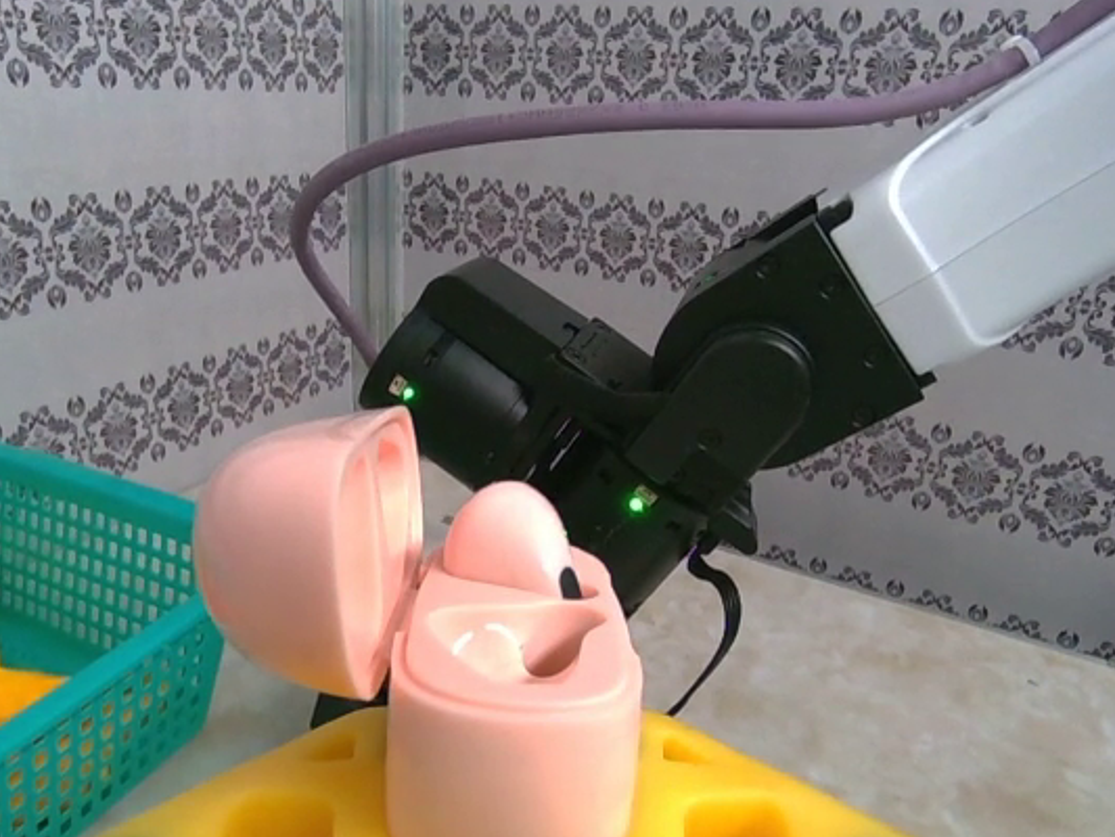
**Should the basket @ (x=97, y=601) be moved right or left so that it lands in the horizontal middle of the photo? Format: JSON**
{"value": "right"}

**Judging by the photo, is the rounded pale pink earbud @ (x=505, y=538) more to the left or more to the right than the basket @ (x=97, y=601)? Format: JSON**
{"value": "right"}

**Moving the basket @ (x=97, y=601) horizontally to reach the pink case @ (x=515, y=716): right or left? Format: JSON**
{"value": "right"}

